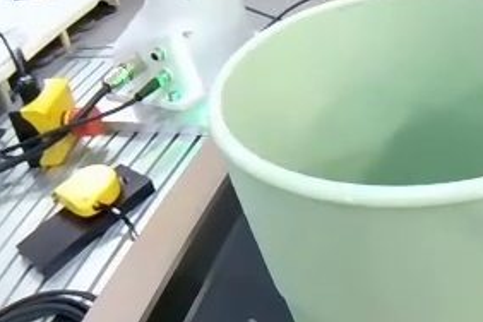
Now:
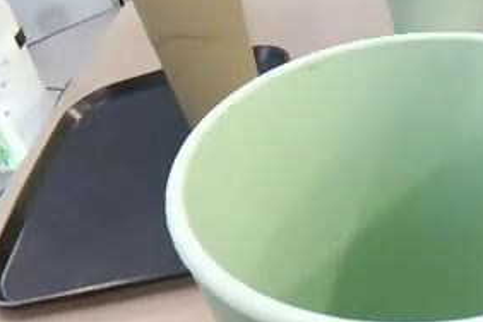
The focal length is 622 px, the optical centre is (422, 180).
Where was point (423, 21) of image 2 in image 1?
out of view
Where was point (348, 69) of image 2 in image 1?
moved
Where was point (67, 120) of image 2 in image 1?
hidden
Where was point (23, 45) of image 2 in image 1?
out of view
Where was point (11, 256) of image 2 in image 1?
out of view
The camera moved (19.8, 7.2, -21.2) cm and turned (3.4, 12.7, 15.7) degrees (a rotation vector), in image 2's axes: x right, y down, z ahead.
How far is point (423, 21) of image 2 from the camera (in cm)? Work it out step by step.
Match in image 1: out of view, so can't triangulate
Estimated depth ~ 44.9 cm
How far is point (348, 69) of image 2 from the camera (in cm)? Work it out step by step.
Match in image 1: it moved, so can't triangulate
Estimated depth ~ 12.1 cm
